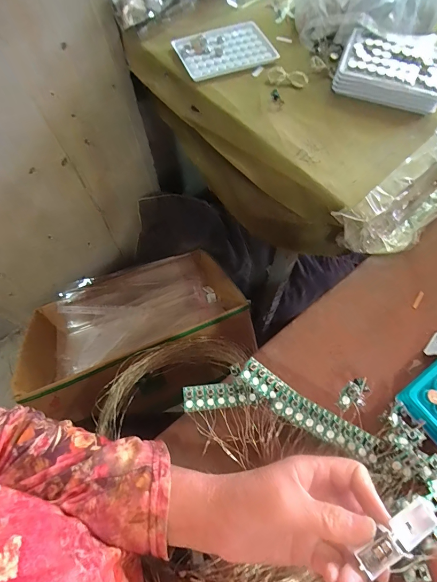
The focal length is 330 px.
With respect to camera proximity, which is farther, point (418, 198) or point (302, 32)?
point (302, 32)

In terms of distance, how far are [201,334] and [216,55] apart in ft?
1.454

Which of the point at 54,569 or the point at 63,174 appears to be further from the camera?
the point at 63,174

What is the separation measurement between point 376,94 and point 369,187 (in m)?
0.151

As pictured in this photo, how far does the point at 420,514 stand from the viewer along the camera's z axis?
0.205 meters

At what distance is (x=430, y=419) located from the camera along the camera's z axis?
0.928ft

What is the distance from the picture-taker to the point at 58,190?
2.004ft

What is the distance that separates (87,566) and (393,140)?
0.508 metres

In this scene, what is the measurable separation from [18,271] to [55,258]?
75 mm

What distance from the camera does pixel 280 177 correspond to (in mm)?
406

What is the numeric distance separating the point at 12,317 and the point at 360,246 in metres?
0.726

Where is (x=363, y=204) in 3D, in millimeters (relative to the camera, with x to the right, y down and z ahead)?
(157, -93, 356)

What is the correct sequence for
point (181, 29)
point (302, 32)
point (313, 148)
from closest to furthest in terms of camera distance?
point (313, 148)
point (302, 32)
point (181, 29)

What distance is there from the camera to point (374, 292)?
0.360 metres

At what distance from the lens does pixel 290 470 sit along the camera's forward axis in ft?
0.783

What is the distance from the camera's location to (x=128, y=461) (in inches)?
10.27

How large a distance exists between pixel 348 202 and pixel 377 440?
247 millimetres

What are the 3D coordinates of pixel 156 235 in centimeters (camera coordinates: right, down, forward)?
(-15.3, -13.6, 81.0)

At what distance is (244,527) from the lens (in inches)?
8.71

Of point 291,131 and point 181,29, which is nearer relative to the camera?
point 291,131

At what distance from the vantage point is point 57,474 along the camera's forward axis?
248 mm

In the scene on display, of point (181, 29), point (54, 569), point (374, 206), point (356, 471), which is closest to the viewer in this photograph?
point (54, 569)

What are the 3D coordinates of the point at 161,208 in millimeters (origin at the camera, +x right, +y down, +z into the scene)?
(-138, -198, 791)
